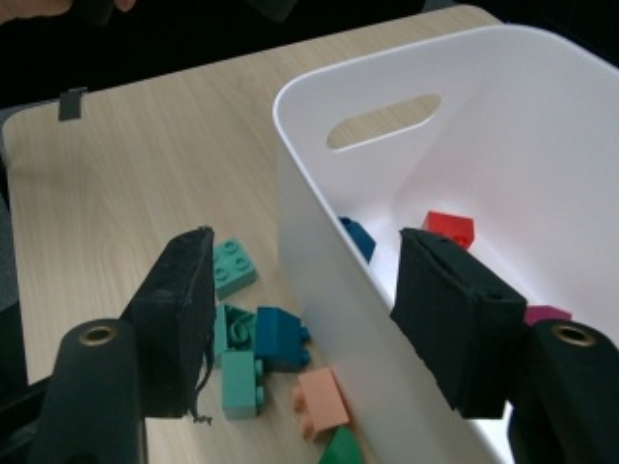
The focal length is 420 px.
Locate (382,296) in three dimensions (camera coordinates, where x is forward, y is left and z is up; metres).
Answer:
(0.143, -0.024, -0.022)

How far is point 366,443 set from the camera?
9.91 inches

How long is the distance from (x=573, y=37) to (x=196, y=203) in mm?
1750

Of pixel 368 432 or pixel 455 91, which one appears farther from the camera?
pixel 455 91

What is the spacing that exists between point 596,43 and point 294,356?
5.842 feet

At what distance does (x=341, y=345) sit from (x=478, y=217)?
184mm

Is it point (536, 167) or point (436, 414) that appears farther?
point (536, 167)

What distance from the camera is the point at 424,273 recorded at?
3.46 inches

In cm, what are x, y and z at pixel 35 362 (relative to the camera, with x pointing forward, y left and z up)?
(25.7, 18.0, -8.6)

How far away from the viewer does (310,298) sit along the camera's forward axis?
0.244 meters

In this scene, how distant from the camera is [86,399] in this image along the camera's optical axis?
5.1 cm

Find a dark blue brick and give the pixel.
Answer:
(358,236)

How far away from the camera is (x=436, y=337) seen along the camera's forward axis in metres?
0.084

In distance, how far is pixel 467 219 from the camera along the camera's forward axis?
309 millimetres

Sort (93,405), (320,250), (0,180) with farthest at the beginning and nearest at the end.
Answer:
(0,180) > (320,250) > (93,405)

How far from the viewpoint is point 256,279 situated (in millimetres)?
309

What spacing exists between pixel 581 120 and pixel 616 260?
0.276 ft

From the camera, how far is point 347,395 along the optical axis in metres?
0.239
